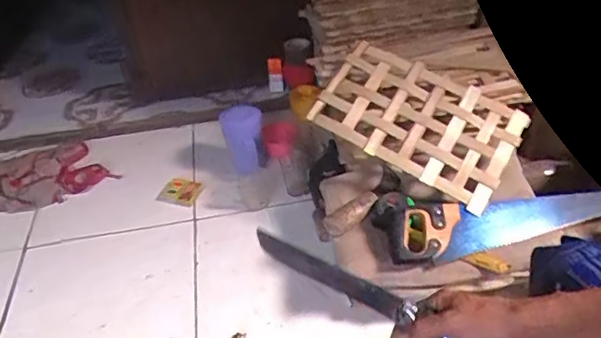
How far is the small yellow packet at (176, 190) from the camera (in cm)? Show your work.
Edges: (156, 200), (203, 185)
True size ≈ 12.6 cm
Size in pixels = √((203 − 156)² + (200 − 185)²) = 49 px
Focal length ≈ 500 px
Distance = focal length × true size / size in pixels = 500 × 12.6 / 49 = 128.6 cm
